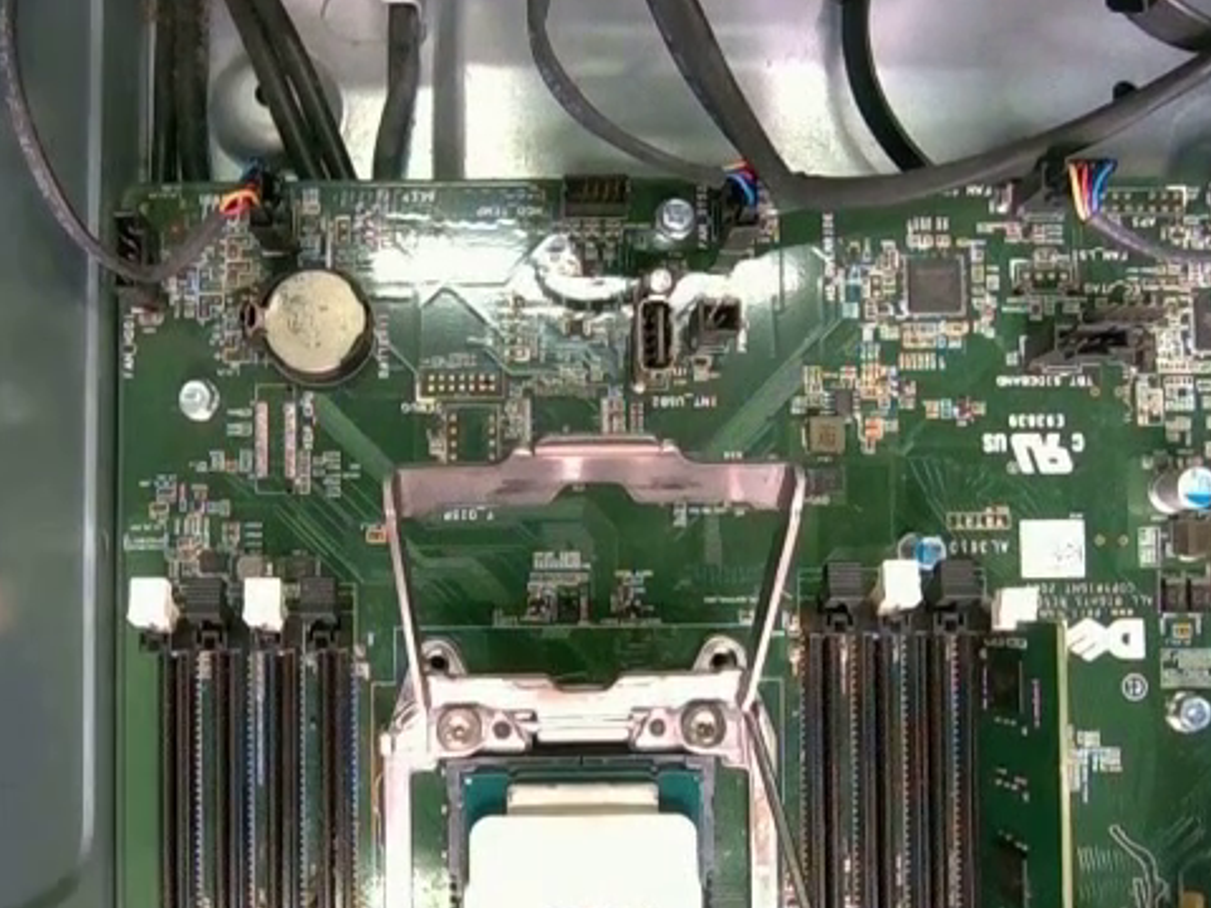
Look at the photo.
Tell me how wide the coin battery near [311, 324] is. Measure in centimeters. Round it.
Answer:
2 cm.
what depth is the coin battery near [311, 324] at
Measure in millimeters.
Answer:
191 mm.
